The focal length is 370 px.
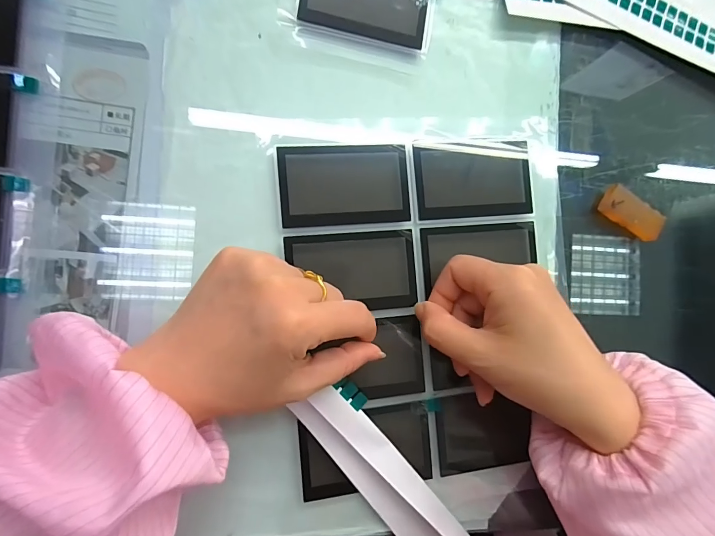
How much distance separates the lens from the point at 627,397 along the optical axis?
0.20m

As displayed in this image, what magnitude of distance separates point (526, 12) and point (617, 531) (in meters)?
0.33

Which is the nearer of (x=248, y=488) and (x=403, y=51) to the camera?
(x=248, y=488)

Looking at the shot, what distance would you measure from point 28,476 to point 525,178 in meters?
0.32

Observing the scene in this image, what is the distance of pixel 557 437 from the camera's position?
214mm

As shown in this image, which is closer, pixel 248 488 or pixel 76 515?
pixel 76 515

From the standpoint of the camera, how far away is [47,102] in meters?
0.22

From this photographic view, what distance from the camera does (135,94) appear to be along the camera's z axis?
9.13 inches

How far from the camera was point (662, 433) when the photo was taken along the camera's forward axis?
177 millimetres

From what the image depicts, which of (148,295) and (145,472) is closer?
(145,472)

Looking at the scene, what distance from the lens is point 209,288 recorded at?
0.19 m

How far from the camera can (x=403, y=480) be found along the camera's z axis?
0.783 feet

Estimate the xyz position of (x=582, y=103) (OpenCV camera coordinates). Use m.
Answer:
(0.171, -0.125, 0.283)

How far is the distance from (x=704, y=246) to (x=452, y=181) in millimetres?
329

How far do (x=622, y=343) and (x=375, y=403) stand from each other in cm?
38.7

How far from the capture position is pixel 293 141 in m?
0.24

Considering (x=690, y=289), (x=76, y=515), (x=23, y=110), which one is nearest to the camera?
(x=76, y=515)

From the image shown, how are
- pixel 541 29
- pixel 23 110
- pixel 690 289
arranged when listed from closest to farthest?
pixel 23 110 → pixel 541 29 → pixel 690 289

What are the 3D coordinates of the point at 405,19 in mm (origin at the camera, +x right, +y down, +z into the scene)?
(33, -172, 257)

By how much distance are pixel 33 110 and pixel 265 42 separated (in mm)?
143

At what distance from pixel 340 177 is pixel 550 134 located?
16.0 cm

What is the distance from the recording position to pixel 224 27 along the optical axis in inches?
9.52

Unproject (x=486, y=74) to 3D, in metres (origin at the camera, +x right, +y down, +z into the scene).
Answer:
(0.094, -0.142, 0.273)
